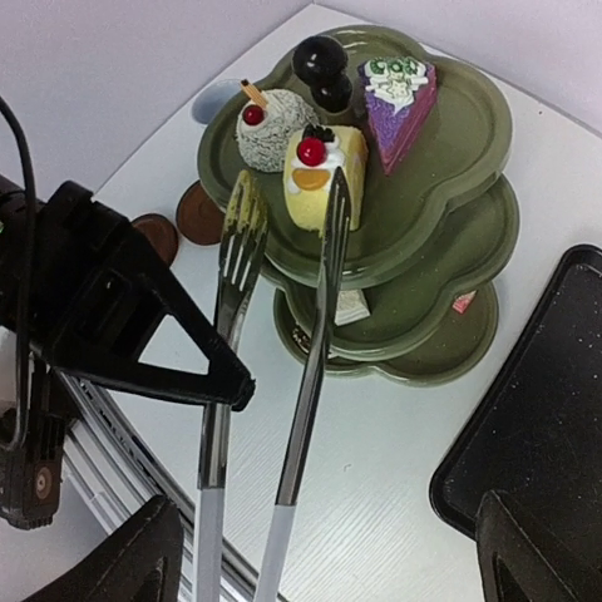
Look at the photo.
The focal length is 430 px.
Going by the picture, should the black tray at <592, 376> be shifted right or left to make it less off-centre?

left

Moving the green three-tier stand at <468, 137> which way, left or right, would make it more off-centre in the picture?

right

